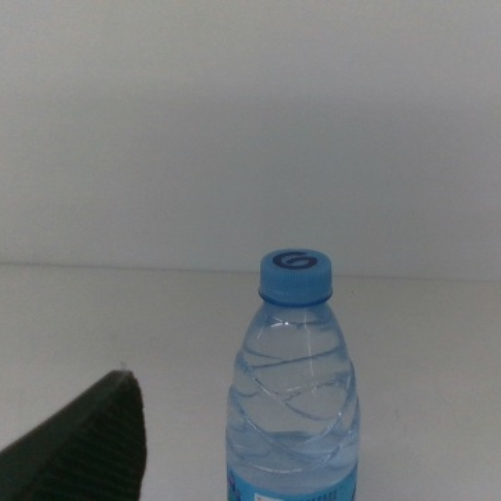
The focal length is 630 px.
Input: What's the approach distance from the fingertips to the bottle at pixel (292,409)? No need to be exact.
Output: About 13cm
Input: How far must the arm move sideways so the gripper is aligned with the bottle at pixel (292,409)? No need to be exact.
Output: 1cm left
